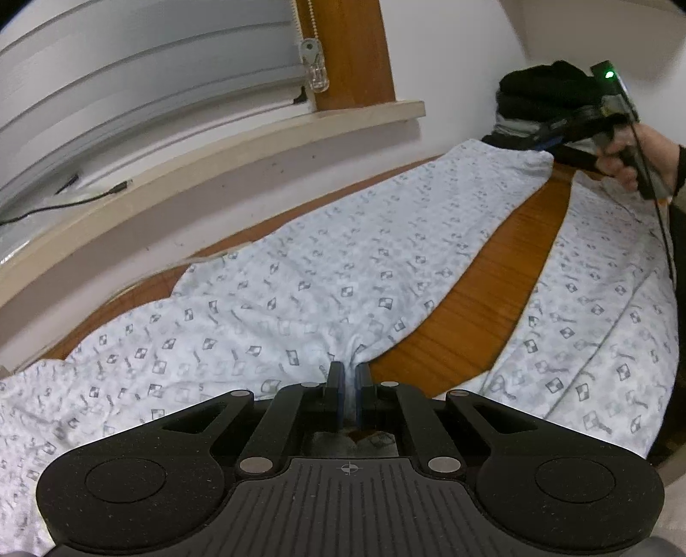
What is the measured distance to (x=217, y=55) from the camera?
324 millimetres

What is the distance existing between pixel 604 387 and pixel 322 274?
22.1cm

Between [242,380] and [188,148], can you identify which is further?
[188,148]

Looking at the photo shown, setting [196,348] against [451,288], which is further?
[451,288]

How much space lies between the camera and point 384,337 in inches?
7.99

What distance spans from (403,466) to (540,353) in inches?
5.64

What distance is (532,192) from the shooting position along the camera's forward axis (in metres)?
0.361

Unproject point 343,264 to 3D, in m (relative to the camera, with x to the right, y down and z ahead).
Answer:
(-0.006, -0.025, 0.273)

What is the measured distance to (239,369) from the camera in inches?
7.36

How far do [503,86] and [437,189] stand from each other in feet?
1.437

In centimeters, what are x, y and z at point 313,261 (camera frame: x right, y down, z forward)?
(-3.3, -2.9, 28.4)

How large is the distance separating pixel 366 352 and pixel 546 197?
33.4 cm

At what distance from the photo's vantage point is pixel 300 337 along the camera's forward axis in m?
0.204

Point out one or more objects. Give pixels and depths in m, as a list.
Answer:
- wooden desk (467, 309): 0.217 m

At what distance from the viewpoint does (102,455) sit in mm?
50

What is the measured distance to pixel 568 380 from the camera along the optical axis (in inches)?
5.50

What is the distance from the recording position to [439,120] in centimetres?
51.5

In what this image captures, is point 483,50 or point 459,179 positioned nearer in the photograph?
point 459,179
